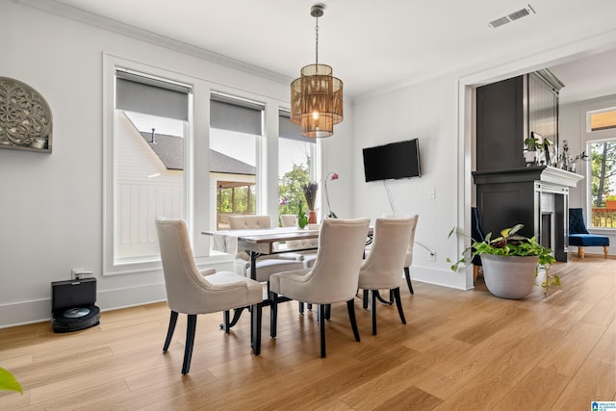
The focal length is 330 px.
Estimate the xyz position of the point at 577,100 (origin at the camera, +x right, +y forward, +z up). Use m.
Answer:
(5.32, 6.62, 2.07)

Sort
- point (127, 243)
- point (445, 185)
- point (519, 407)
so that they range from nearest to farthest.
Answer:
1. point (519, 407)
2. point (127, 243)
3. point (445, 185)

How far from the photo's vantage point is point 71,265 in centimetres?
299

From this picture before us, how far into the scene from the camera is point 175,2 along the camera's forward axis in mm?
2859

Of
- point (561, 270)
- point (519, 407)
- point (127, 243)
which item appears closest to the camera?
point (519, 407)

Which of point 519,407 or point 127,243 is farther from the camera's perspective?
point 127,243

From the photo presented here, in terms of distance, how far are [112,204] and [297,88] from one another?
2.08 m

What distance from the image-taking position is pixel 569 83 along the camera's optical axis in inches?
224

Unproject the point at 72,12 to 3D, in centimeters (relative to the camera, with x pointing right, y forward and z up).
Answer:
(-210, 298, 172)

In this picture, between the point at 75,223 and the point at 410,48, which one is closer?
the point at 75,223

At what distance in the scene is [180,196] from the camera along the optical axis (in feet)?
12.3

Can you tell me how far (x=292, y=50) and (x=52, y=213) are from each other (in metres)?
2.85

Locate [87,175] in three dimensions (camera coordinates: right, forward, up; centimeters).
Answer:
(-203, 308, 27)

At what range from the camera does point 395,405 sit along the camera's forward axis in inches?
66.2

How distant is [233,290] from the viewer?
211 centimetres

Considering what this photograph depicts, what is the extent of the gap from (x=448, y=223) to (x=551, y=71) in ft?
10.3

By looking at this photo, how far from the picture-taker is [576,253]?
680cm

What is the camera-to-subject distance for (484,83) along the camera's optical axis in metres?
4.00

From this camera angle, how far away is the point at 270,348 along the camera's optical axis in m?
2.33

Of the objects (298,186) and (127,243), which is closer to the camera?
(127,243)

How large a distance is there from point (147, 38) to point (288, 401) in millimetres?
3535

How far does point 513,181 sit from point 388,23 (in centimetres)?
278

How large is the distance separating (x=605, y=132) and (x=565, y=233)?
2446 millimetres
